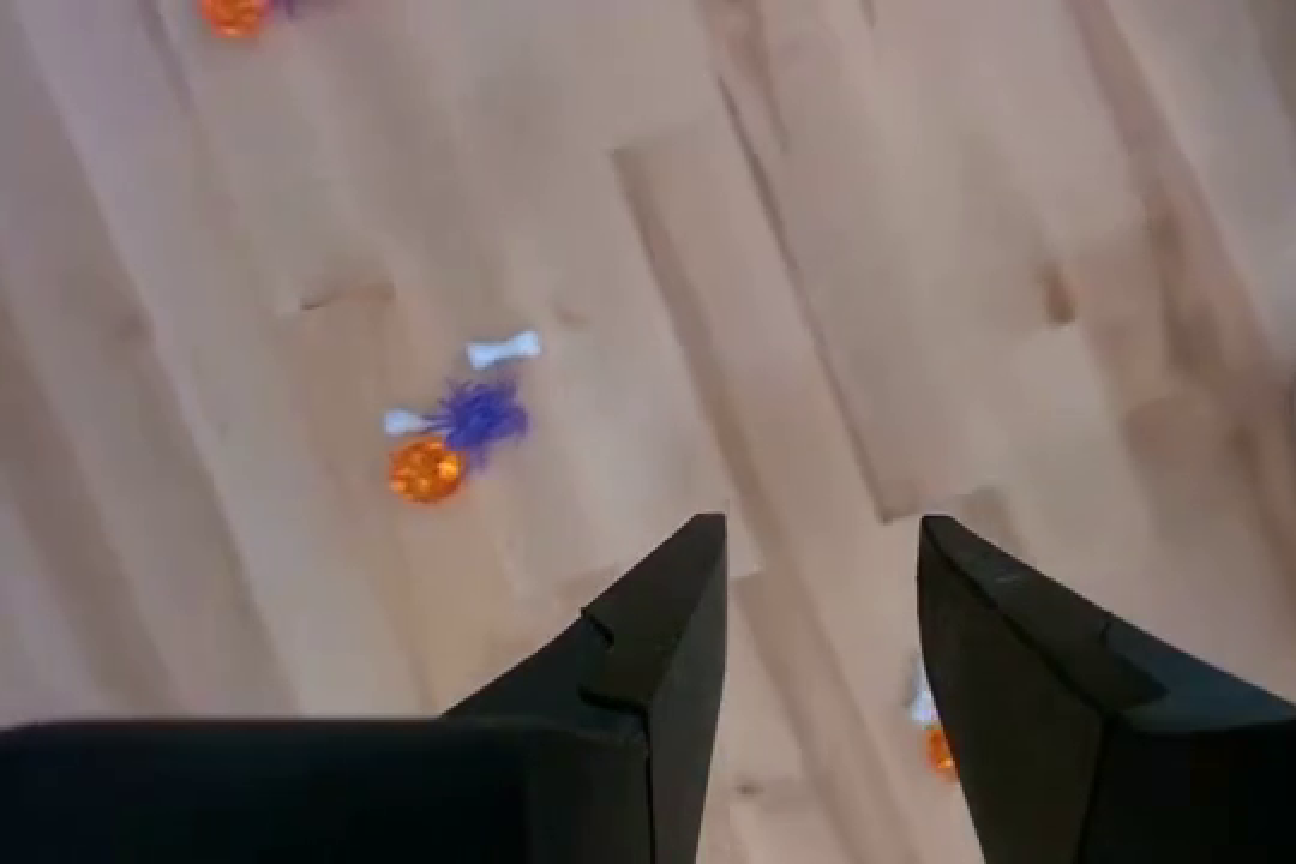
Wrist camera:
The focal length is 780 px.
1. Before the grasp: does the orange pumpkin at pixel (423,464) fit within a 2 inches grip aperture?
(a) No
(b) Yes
(b) Yes
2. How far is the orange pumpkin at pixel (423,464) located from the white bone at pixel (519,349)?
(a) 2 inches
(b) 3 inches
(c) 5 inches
(a) 2 inches
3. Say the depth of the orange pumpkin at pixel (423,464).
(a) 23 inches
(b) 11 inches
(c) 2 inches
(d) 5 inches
(b) 11 inches
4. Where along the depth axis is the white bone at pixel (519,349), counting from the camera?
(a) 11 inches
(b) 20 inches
(a) 11 inches
